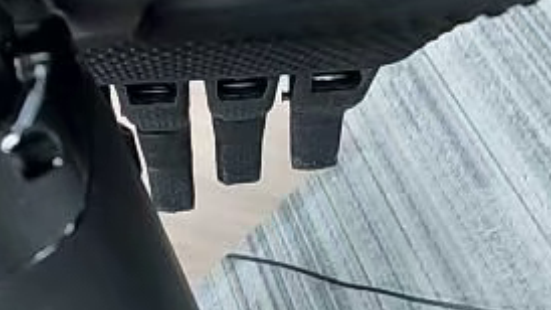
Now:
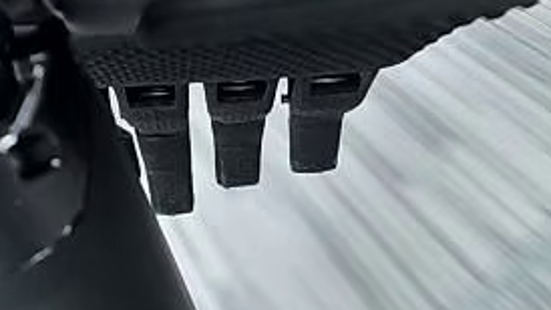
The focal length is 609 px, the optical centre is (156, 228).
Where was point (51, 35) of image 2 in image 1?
on the gripper
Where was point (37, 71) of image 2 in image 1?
on the gripper
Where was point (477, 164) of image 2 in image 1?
out of view
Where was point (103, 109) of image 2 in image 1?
on the gripper
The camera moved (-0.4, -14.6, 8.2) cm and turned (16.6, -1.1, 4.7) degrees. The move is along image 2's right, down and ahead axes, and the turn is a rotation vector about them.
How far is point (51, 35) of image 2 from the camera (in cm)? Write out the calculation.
In image 1: it moves with the camera, so can't triangulate
Depth by eye ≈ 6.5 cm
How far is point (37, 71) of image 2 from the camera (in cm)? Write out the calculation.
In image 1: it moves with the camera, so can't triangulate
Depth by eye ≈ 6.3 cm
